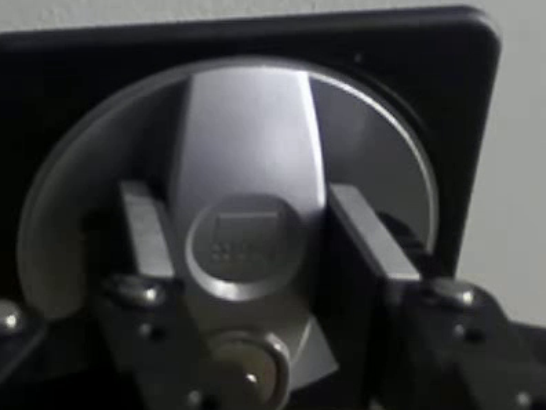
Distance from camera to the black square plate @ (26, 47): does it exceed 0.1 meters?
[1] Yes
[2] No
[1]

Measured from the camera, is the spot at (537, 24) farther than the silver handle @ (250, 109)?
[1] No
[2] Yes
[2]

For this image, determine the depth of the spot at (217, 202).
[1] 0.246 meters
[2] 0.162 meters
[2]

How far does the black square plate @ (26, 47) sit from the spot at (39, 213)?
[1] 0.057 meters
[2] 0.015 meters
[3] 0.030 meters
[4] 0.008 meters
[3]

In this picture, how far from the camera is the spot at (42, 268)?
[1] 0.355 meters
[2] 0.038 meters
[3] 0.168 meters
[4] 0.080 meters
[3]

